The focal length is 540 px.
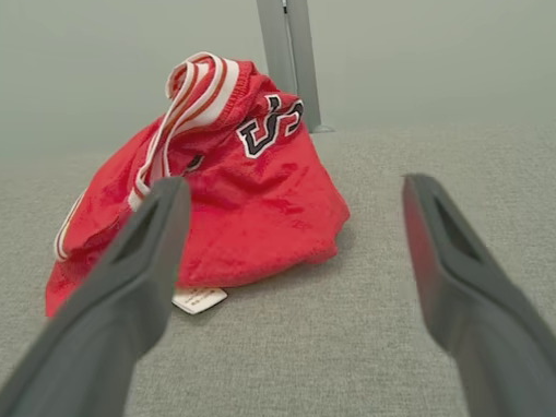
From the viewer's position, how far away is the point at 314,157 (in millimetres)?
358

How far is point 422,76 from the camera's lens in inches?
31.36

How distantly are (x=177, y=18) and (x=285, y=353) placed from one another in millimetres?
643

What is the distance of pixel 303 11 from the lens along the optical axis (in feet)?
2.54

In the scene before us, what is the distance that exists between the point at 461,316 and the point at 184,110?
0.27m

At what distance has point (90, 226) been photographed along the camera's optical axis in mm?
329

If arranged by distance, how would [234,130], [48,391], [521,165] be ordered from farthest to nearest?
[521,165]
[234,130]
[48,391]

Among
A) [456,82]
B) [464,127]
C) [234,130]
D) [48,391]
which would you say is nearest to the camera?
[48,391]

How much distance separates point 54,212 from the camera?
45.3 cm

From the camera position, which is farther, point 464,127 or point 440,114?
point 440,114

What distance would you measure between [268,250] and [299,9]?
1.818 feet

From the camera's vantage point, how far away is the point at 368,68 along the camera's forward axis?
0.80 m

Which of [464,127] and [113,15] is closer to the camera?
[464,127]

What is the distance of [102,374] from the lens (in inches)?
2.81

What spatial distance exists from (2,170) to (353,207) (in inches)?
15.54

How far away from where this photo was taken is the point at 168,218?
0.315 ft

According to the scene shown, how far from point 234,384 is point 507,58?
2.208 ft

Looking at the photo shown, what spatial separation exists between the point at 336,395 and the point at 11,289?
0.23 metres

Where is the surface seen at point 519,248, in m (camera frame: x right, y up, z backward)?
(0.146, -0.024, -0.329)

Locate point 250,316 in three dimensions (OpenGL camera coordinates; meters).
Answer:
(-0.015, -0.060, -0.311)

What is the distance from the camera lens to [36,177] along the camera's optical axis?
0.54m

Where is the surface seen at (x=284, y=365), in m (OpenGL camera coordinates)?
(0.004, -0.078, -0.282)

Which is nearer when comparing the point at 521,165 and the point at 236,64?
the point at 236,64
